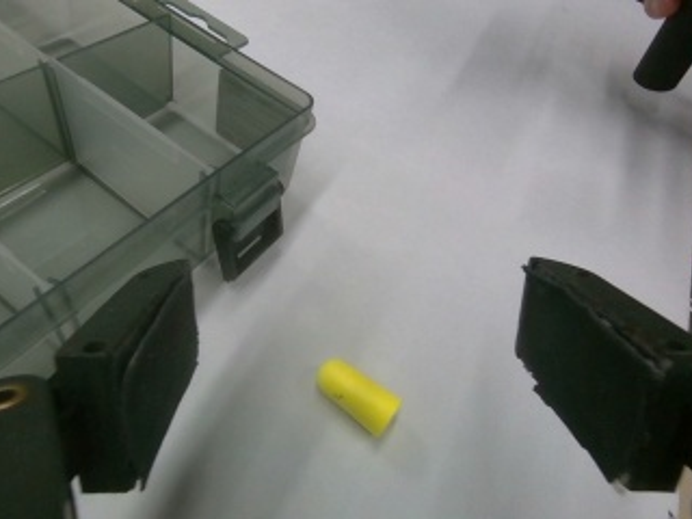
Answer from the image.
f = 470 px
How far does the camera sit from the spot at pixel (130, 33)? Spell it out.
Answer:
fifteen centimetres
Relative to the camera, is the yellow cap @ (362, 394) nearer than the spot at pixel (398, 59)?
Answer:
yes
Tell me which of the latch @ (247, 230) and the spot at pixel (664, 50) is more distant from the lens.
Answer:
the spot at pixel (664, 50)
